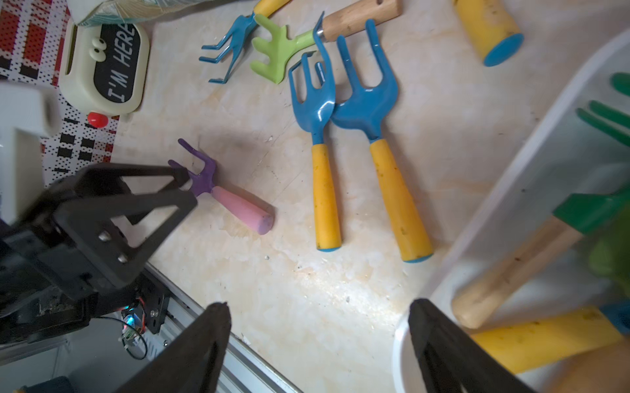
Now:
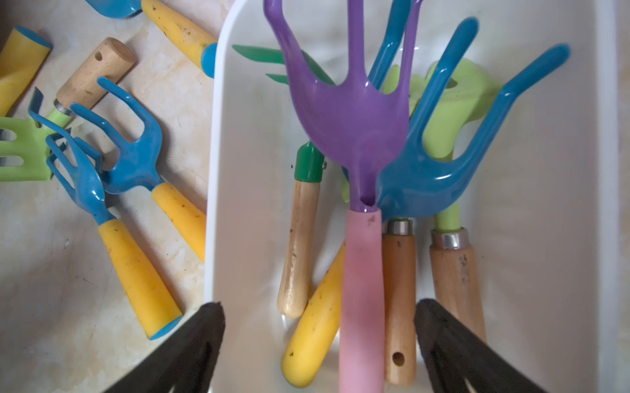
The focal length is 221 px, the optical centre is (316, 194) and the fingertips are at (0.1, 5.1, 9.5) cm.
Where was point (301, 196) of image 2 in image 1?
[560, 239]
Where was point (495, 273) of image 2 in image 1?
out of view
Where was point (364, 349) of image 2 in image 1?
out of view
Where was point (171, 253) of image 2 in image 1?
[352, 194]
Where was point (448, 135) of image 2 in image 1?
out of view
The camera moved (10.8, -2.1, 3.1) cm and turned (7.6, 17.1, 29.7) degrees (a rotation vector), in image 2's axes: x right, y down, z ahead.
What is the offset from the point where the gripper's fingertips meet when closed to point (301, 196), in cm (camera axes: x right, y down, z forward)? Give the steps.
In image 1: (560, 239)
Lens distortion: small
Corrected for the turn = (560, 239) rotated by (-7.6, -17.1, -29.7) degrees = (448, 170)
Disparity in x = 448 - 301 = 147 px
Pixels from centre = 448 - 316 = 132 px
Depth = (focal length * move right - pixels from centre * move ahead) / disparity = (221 * 10.8 - 132 * 3.1) / 147 = (2386.8 - 409.2) / 147 = 1977.6 / 147 = 13.5 cm
Right of the camera = (x - centre x) * depth / focal length = (301 - 316) * 13.5 / 221 = -0.9 cm
Down from the camera = (y - centre y) * depth / focal length = (196 - 194) * 13.5 / 221 = 0.1 cm
Offset = (right, down, depth) - fingertips = (-0.9, 0.1, 13.5) - (0.1, 5.1, 9.5) = (-1.0, -5.0, 4.0) cm
Between the fingers? no
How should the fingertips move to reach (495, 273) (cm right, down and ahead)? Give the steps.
In image 1: out of view, so can't triangulate
Depth ≈ 13.9 cm
Right of the camera ≈ 11.3 cm
Down from the camera ≈ 4.7 cm
Offset = (right, down, depth) - fingertips = (11.3, 4.7, 13.9) - (0.1, 5.1, 9.5) = (11.2, -0.4, 4.4) cm
Between the fingers? no
